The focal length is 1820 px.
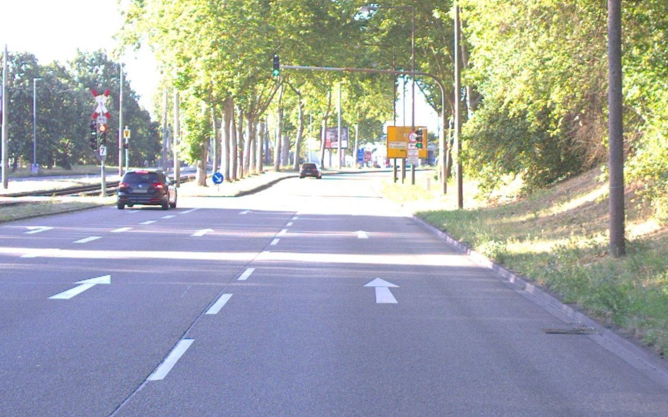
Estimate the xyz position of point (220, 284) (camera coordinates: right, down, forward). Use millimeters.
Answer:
(-1499, 1006, 24101)

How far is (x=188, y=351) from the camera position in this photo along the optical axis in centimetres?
1549

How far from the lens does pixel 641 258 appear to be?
25.2 m

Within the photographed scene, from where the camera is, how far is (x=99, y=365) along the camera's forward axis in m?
14.4

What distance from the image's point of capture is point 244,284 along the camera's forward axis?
79.5ft

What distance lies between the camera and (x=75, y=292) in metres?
22.4

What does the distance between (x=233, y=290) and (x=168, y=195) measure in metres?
41.5

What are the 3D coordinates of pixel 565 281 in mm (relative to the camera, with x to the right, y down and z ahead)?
(2895, 913, 22691)

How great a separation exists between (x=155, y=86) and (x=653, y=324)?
60.0 meters

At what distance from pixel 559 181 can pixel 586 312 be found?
39.2 m

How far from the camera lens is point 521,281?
25408mm

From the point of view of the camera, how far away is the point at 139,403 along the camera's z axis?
12.2 meters

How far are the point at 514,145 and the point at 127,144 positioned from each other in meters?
22.3

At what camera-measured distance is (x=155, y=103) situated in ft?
248

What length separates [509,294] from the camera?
2264 cm

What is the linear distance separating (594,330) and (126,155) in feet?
193

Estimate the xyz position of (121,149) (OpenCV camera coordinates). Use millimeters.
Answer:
(-8741, -2407, 75163)
